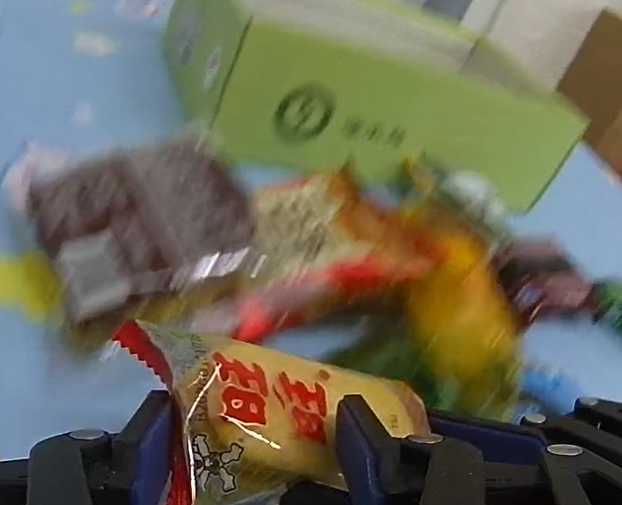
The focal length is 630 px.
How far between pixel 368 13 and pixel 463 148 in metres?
0.163

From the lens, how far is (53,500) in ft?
0.254

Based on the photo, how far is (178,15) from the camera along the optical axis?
0.437 m

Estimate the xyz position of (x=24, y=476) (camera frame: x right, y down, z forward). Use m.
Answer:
(-0.044, 0.035, 0.087)

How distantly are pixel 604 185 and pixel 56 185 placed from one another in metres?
0.639

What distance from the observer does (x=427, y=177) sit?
1.335 ft

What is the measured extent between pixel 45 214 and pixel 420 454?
185 millimetres

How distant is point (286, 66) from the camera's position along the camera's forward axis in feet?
1.113

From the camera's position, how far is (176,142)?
27.0 centimetres

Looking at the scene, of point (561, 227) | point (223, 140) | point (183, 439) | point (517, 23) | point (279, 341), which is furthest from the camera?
point (517, 23)

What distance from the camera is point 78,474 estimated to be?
8.5 centimetres

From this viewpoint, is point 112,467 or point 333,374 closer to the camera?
point 112,467

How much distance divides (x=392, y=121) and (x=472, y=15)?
0.680 meters

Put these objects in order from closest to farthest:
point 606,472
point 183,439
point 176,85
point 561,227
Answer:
1. point 606,472
2. point 183,439
3. point 176,85
4. point 561,227

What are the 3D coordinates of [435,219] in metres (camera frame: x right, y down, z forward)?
(0.062, -0.017, 0.312)

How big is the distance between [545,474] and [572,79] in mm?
1140

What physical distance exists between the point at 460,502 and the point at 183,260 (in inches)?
6.40

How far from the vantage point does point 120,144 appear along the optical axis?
34.2 cm

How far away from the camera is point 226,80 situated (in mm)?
335

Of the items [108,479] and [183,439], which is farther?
[183,439]

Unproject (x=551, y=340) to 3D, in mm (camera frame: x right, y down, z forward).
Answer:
(149, 54, 370)

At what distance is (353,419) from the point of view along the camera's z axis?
0.126 m

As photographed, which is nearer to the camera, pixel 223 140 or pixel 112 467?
pixel 112 467
